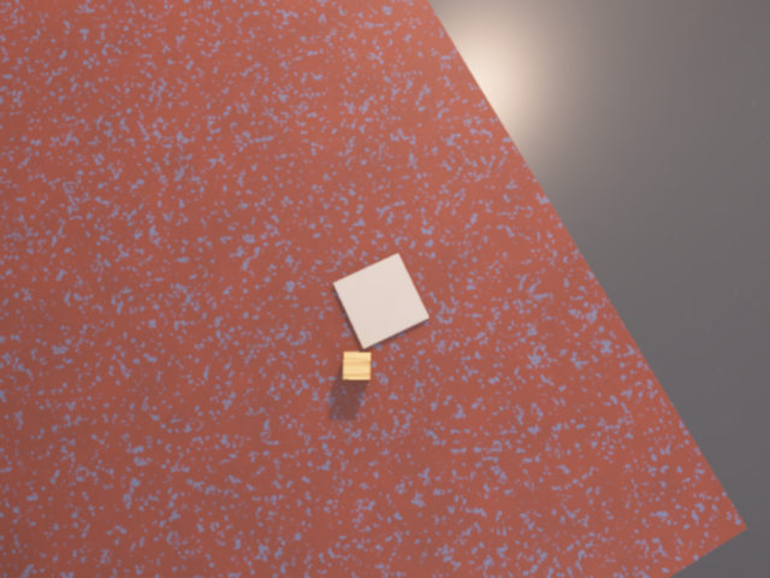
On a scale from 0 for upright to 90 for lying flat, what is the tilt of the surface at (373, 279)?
roughly 90°

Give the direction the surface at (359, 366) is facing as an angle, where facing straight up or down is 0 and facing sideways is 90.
roughly 0°

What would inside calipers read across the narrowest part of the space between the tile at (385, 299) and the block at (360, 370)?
roughly 0.6 cm

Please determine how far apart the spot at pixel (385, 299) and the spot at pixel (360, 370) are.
roughly 10.4 cm

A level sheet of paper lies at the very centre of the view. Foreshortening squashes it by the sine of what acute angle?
roughly 82°

